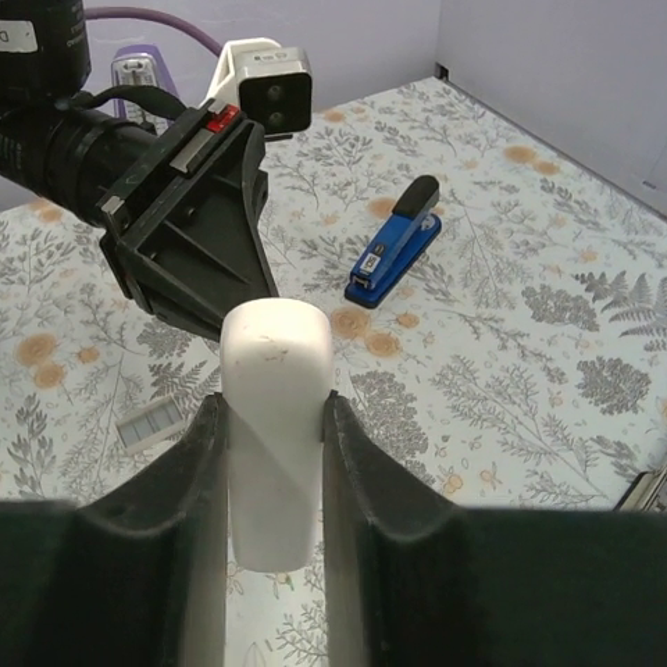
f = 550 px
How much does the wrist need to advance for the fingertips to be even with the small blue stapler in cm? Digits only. 35.1
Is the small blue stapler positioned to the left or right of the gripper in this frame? right
